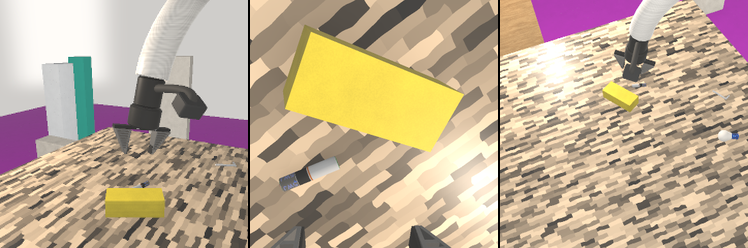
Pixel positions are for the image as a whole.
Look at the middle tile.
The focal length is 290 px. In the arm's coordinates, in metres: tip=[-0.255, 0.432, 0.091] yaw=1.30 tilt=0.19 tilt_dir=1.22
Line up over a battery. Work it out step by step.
Battery: at (308, 174)
Spot straight below the gripper: (327, 146)
Gap right in the picture ≈ -0.014 m
Gap up in the picture ≈ -0.015 m
Picture right, in the arm's axes = (cos(yaw), sin(yaw)) = (cos(1.30), sin(1.30)) = (0.267, 0.964)
Picture up, in the arm's axes = (-sin(yaw), cos(yaw)) = (-0.964, 0.267)
Move = gap right × picture right + gap up × picture up = -0.014 × (0.267, 0.964) + (-0.015) × (-0.964, 0.267) = (0.011, -0.018) m
New position = tip + move = (-0.255, 0.432) + (0.011, -0.018) = (-0.244, 0.414) m
Length of the move = √(0.011² + (-0.018)²) = 0.021 m
Lined up already (within 0.02 m)? 0.021 ≥ 0.02, so no
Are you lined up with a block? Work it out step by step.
Block: at (367, 92)
Spot straight below the gripper: (327, 146)
Gap right in the picture ≈ 0.018 m
Gap up in the picture ≈ 0.051 m
Picture right, in the arm's axes = (cos(yaw), sin(yaw)) = (cos(1.30), sin(1.30)) = (0.267, 0.964)
Picture up, in the arm's axes = (-sin(yaw), cos(yaw)) = (-0.964, 0.267)
Move = gap right × picture right + gap up × picture up = 0.018 × (0.267, 0.964) + 0.051 × (-0.964, 0.267) = (-0.044, 0.031) m
New position = tip + move = (-0.255, 0.432) + (-0.044, 0.031) = (-0.299, 0.463) m
Length of the move = √((-0.044)² + 0.031²) = 0.054 m
Lined up (within 0.02 m)? 0.054 ≥ 0.02, so no
